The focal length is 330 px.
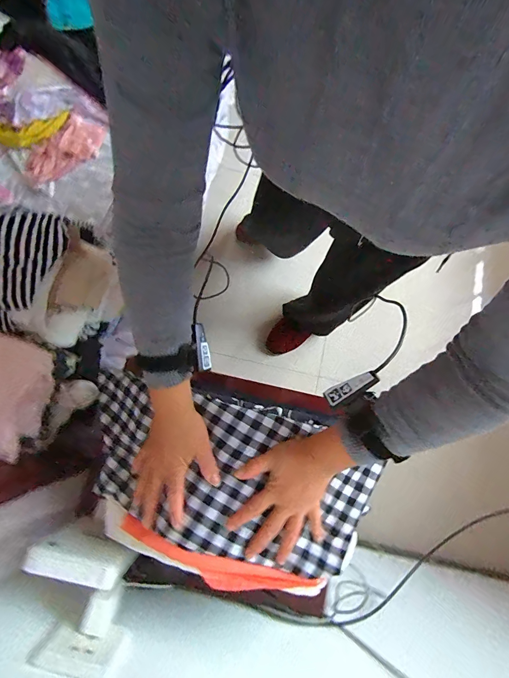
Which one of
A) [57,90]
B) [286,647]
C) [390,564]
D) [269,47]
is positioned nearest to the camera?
[269,47]

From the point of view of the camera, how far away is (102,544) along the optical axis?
478mm

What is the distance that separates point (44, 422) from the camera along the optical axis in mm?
595

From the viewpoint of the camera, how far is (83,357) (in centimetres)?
64.9

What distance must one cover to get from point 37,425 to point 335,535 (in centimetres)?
52.1

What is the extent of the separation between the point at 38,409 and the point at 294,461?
456mm

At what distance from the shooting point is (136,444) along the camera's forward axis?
0.485 meters

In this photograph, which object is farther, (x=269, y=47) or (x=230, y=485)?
(x=230, y=485)

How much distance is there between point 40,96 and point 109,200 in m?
0.314

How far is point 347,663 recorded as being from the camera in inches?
21.77

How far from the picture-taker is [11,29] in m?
0.909

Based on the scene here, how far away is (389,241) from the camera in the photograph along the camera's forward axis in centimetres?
27.6

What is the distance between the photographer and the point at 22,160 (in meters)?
0.854

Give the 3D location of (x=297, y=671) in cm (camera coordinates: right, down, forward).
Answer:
(7.1, 55.3, 55.2)

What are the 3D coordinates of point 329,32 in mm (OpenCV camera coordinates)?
(41, -167, 181)

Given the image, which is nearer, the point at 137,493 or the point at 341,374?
the point at 137,493

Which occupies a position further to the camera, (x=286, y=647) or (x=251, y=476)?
(x=286, y=647)

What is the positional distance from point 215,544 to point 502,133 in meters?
0.472

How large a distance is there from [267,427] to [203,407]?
0.093 metres

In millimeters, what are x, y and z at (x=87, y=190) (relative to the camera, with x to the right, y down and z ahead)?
(-437, -389, 870)

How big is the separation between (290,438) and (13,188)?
3.082ft

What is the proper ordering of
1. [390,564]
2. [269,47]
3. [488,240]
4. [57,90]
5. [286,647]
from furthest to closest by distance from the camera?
[390,564], [57,90], [286,647], [488,240], [269,47]

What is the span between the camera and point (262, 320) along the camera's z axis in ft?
4.314
